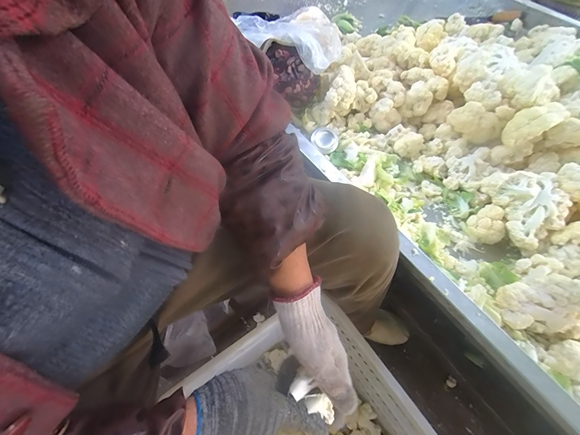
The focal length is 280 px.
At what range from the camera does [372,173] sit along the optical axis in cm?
58.6

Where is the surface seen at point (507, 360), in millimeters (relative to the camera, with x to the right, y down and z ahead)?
(294, 193, 379)

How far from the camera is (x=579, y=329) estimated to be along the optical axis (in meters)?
0.410

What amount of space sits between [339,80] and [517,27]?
0.704 meters

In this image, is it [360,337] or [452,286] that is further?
[360,337]

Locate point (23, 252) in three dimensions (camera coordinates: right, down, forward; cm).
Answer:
(-12.3, 1.6, 12.9)

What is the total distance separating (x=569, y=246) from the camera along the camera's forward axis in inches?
18.87

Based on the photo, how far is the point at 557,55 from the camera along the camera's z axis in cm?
61.2

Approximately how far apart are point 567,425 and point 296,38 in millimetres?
770

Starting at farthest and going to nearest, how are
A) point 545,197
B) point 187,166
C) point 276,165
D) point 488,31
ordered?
point 488,31, point 545,197, point 276,165, point 187,166

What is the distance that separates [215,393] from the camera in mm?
293

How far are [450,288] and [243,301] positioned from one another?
51.3 cm

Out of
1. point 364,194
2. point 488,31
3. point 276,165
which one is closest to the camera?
point 276,165

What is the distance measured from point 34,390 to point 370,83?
2.502 ft

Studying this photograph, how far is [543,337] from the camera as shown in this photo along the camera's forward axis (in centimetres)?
44.9

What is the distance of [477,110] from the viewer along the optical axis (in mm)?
594

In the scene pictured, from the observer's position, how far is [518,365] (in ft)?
1.226

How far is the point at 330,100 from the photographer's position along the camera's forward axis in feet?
2.190

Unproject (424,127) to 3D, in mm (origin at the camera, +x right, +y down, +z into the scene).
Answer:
(343, -230, 714)

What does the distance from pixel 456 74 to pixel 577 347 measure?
0.552 m

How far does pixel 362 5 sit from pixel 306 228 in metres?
1.081

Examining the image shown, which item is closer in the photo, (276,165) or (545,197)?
(276,165)

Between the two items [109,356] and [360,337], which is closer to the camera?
[109,356]
